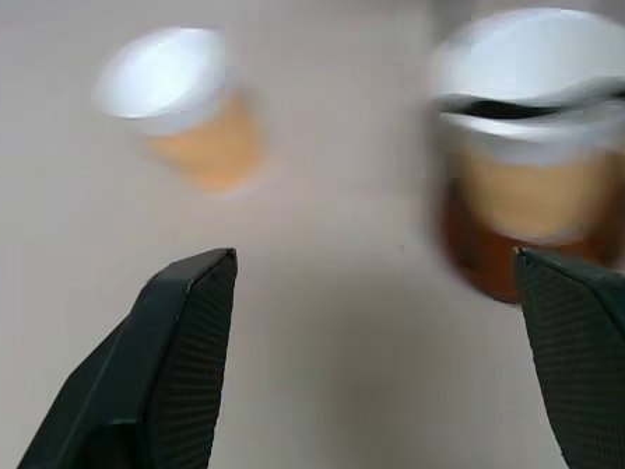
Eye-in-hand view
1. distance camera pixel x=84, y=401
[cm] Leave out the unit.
6.2
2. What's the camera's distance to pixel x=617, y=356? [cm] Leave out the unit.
6.9
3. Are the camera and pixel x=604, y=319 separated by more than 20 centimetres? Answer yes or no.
No
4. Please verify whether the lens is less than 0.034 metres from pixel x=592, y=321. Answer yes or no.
No
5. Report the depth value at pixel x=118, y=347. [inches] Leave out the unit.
2.7
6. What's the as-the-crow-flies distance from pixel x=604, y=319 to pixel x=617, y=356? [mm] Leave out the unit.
5
